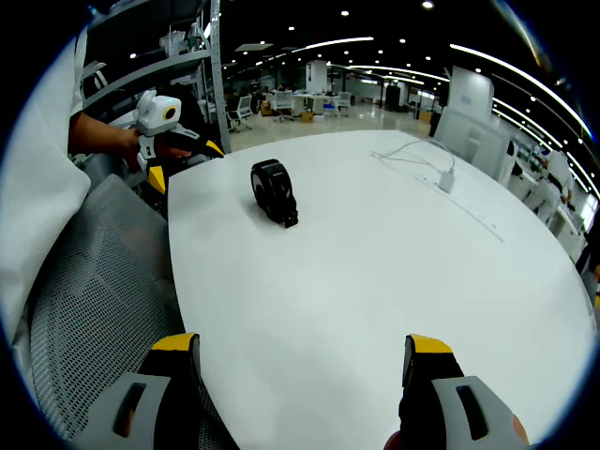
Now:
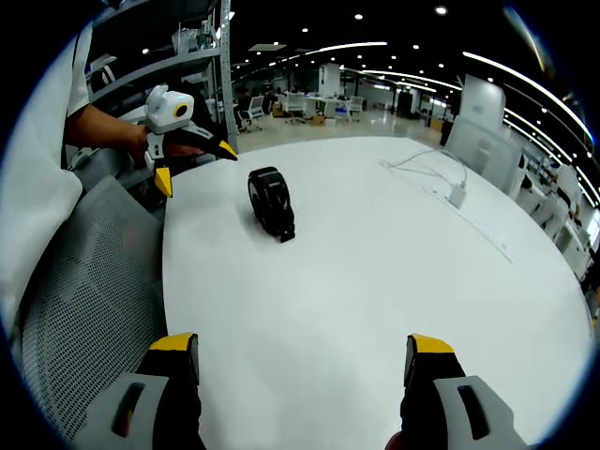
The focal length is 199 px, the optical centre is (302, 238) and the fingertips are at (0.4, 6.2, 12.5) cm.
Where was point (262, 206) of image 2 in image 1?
[266, 196]
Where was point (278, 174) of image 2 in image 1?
[280, 166]
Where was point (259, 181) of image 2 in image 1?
[263, 172]
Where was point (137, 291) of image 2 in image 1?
[146, 286]
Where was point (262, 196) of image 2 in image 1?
[266, 186]
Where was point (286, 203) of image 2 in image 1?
[289, 192]
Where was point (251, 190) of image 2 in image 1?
[254, 181]
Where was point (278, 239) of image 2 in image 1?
[283, 225]
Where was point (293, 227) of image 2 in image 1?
[296, 213]
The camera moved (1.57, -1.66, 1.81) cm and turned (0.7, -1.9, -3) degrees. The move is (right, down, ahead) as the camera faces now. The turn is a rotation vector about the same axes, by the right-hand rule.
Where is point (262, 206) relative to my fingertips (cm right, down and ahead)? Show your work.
In image 1: (266, 196)
Lens distortion: small
Without the rotation = (266, 196) rotated by (-0.7, 1.9, 3) degrees = (275, 197)
Disparity in x = 275 − 262 = 13 px
Pixels from centre = 275 − 302 = -27 px
Depth = (focal length × move right − pixels from centre × move ahead) / disparity = (199 × 1.57 − (-27) × 1.81) / 13 = (312.43 − (-48.87)) / 13 = 361.3 / 13 = 27.8 cm
Right of the camera ≈ -5.8 cm
Down from the camera ≈ -4.5 cm
From the fingertips = (right, down, depth) − fingertips = (-5.8, -4.5, 27.8) − (0.4, 6.2, 12.5) = (-6.2, -10.7, 15.3) cm
Between the fingers? no
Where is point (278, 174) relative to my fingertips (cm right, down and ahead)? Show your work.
In image 1: (280, 166)
Lens distortion: small
Without the rotation = (280, 166) rotated by (-0.7, 1.9, 3) degrees = (290, 168)
Disparity in x = 290 − 278 = 12 px
Pixels from centre = 290 − 302 = -12 px
Depth = (focal length × move right − pixels from centre × move ahead) / disparity = (199 × 1.57 − (-12) × 1.81) / 12 = (312.43 − (-21.72)) / 12 = 334.15 / 12 = 27.8 cm
Right of the camera ≈ -3.5 cm
Down from the camera ≈ -9.3 cm
From the fingertips = (right, down, depth) − fingertips = (-3.5, -9.3, 27.8) − (0.4, 6.2, 12.5) = (-3.9, -15.5, 15.3) cm
Between the fingers? no
